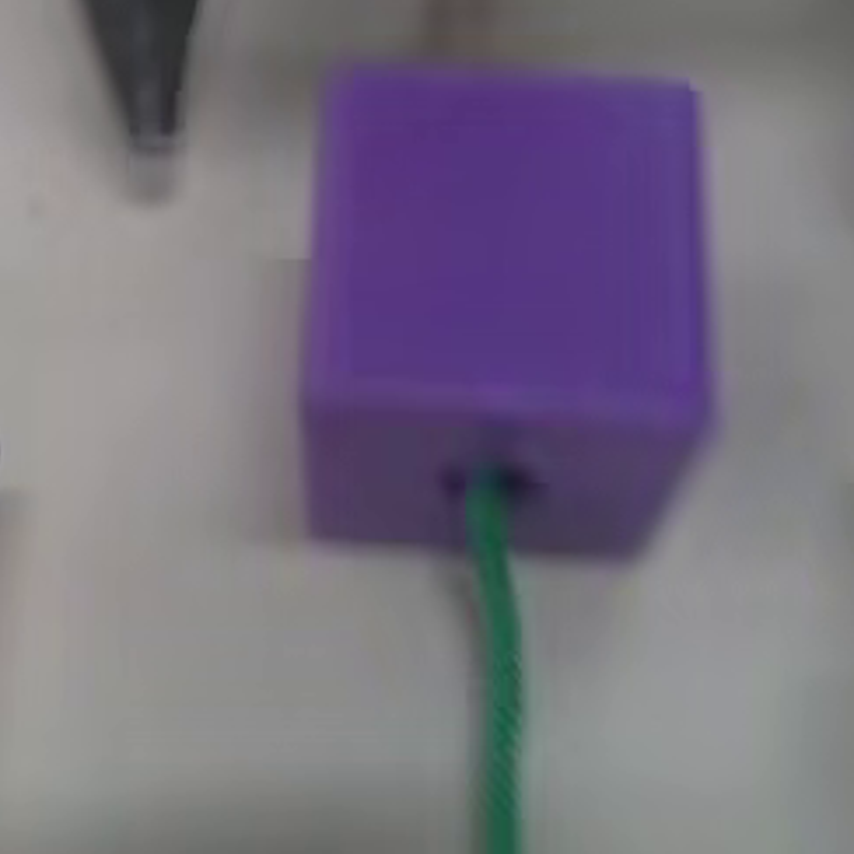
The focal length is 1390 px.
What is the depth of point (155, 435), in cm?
11.9
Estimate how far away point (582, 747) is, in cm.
10.6
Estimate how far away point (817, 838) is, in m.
0.10
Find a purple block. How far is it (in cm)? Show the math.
Pixel: (505, 281)
Opposite edges: (310, 298), (708, 323)
Size in pixels = √((708 − 310)² + (323 − 298)²) = 399 px
True size ≈ 2.8 cm
Distance = focal length × true size ÷ size in pixels = 1390 × 2.8 ÷ 399 = 9.8 cm
